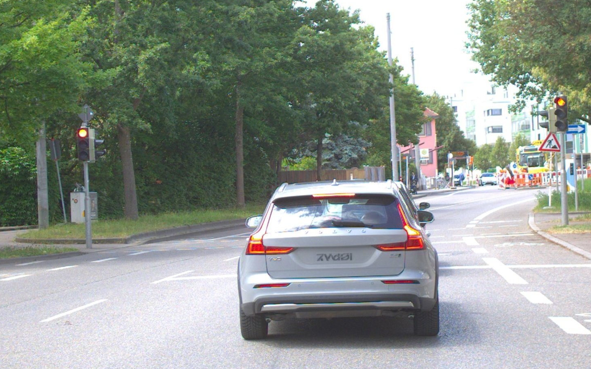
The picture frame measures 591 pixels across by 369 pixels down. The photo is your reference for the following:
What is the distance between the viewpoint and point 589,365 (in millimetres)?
11334

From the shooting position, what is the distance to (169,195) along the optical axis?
2305 inches

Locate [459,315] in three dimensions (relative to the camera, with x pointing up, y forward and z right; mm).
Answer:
(-1417, 15234, 1784)

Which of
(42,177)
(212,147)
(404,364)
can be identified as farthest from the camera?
(212,147)

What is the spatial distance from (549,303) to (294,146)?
190 ft

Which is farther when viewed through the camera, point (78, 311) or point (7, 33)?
point (7, 33)

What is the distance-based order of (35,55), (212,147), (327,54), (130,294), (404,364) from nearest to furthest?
(404,364), (130,294), (35,55), (327,54), (212,147)

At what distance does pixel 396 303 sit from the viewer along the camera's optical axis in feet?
39.9

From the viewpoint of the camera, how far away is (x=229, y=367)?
37.9ft

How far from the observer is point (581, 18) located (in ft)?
99.4

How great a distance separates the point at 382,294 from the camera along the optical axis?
1216 centimetres

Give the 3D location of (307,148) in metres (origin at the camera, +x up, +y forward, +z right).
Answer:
(1.96, 75.17, 0.66)

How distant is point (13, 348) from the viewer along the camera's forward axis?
13.7 metres

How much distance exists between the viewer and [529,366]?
441 inches

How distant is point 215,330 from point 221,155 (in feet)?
161

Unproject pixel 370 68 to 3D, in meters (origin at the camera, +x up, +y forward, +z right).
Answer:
(5.35, 65.02, 3.48)

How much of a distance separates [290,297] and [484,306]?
461 cm

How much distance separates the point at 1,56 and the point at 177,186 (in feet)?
90.6

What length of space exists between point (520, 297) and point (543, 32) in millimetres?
14678

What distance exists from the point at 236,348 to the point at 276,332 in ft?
1.57

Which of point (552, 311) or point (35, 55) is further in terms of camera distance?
point (35, 55)

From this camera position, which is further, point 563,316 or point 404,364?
point 563,316

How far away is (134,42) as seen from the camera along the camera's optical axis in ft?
141
